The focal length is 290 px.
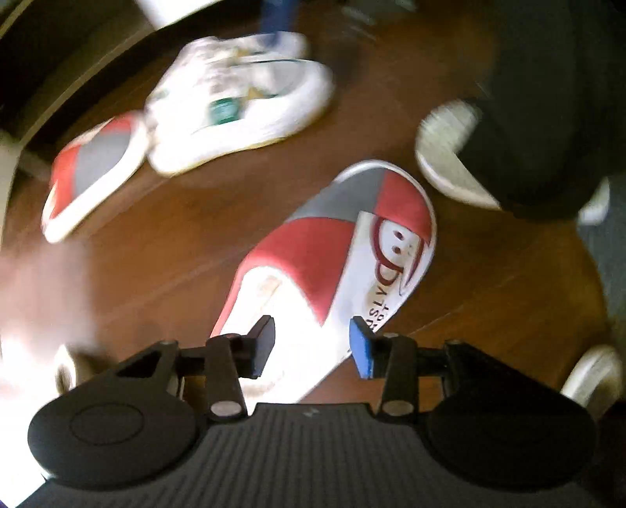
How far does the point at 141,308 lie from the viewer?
0.290m

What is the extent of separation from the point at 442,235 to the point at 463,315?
0.074 metres

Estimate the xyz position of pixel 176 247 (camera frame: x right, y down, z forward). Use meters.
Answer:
(-0.156, -0.010, 0.301)

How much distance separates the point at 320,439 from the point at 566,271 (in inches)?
11.79

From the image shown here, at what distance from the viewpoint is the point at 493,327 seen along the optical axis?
219 millimetres

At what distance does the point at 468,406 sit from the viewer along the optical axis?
0.056 metres

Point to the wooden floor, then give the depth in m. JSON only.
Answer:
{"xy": [489, 281], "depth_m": 0.230}

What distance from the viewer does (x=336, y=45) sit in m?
0.344

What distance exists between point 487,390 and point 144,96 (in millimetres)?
601

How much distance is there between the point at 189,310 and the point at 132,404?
0.241m

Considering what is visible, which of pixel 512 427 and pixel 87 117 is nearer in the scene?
pixel 512 427

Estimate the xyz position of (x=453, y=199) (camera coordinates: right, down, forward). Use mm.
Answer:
(129, -53, 252)

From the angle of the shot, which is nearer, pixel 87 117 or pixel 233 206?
pixel 233 206

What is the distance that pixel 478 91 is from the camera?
0.942ft

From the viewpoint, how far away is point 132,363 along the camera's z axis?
0.077m

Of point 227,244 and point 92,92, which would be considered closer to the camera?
point 227,244

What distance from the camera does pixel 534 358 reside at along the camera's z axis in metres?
0.201

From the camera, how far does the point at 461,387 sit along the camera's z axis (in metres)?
0.066
